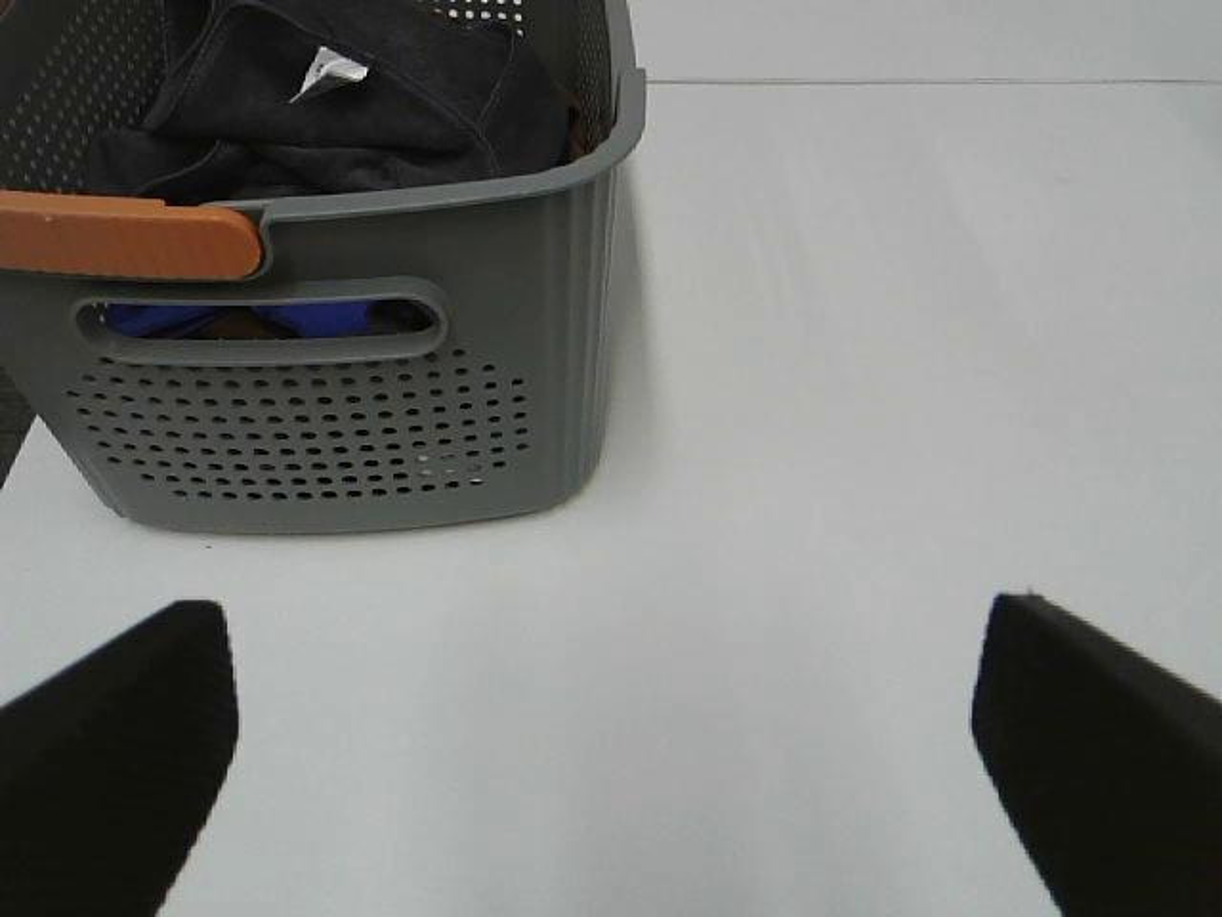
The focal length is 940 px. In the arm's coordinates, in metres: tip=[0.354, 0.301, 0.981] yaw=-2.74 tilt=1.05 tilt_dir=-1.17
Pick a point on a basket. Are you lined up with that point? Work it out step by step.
Basket: at (346, 421)
Going straight down, the gripper lands: below the image
Error right in the image ≈ -0.097 m
Error up in the image ≈ 0.179 m
Image right, in the arm's axes = (cos(yaw), sin(yaw)) = (cos(-2.74), sin(-2.74)) = (-0.920, -0.391)
Image up, in the arm's axes = (-sin(yaw), cos(yaw)) = (0.391, -0.920)
Move = error right × image right + error up × image up = -0.097 × (-0.920, -0.391) + 0.179 × (0.391, -0.920) = (0.159, -0.127) m
Target = tip + move = (0.354, 0.301) + (0.159, -0.127) = (0.513, 0.174) m
Distance to move = √(0.159² + (-0.127)²) = 0.203 m
Lined up (within 0.02 m)? 0.203 ≥ 0.02, so no
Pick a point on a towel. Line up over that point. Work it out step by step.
Towel: at (363, 94)
Going straight down, the gripper lands: below the image
Error right in the image ≈ -0.113 m
Error up in the image ≈ 0.355 m
Image right, in the arm's axes = (cos(yaw), sin(yaw)) = (cos(-2.74), sin(-2.74)) = (-0.920, -0.391)
Image up, in the arm's axes = (-sin(yaw), cos(yaw)) = (0.391, -0.920)
Move = error right × image right + error up × image up = -0.113 × (-0.920, -0.391) + 0.355 × (0.391, -0.920) = (0.243, -0.282) m
Target = tip + move = (0.354, 0.301) + (0.243, -0.282) = (0.597, 0.019) m
Distance to move = √(0.243² + (-0.282)²) = 0.372 m
Lined up before the move (within 0.02 m)? 0.372 ≥ 0.02, so no
